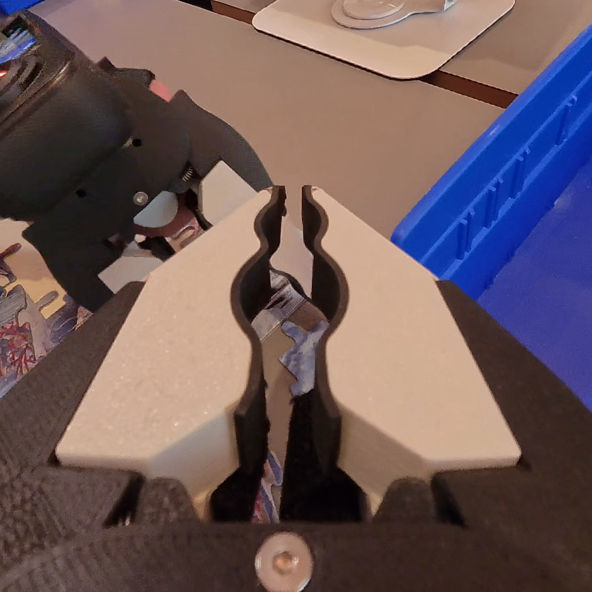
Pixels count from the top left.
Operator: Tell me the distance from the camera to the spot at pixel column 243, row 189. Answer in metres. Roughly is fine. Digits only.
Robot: 0.21
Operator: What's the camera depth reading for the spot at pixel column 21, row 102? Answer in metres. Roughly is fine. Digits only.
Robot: 0.10
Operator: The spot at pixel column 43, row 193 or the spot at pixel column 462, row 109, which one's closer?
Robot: spot at pixel column 43, row 193
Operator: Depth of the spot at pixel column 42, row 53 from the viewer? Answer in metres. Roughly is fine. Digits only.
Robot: 0.11
